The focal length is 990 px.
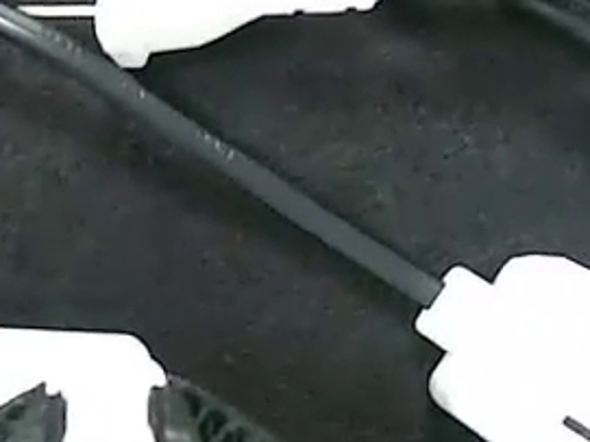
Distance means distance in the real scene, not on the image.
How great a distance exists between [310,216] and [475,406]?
0.036 meters

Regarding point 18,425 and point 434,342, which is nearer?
point 18,425

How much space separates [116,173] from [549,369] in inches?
2.70

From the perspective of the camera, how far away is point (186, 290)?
0.152 metres

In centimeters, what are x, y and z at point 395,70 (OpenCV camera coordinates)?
(1.5, -2.2, 15.4)

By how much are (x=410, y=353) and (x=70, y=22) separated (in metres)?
0.073

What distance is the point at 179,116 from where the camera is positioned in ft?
0.476

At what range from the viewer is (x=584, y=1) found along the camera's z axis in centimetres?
15.2

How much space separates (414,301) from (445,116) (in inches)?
1.12

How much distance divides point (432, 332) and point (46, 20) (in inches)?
2.91

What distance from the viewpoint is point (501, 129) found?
0.156m

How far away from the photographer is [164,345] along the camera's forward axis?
152 millimetres

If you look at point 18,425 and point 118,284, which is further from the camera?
point 118,284

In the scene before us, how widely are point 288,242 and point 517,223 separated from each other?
0.115ft

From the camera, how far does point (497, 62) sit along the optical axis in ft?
0.511

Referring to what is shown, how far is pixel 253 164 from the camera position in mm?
148

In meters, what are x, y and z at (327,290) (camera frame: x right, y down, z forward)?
(0.005, 0.011, 0.155)

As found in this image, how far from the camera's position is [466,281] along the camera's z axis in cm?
14.8

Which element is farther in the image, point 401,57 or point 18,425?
point 401,57

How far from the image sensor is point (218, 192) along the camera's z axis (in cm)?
15.2

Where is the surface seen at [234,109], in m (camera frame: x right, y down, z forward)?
(-0.009, -0.017, 0.152)
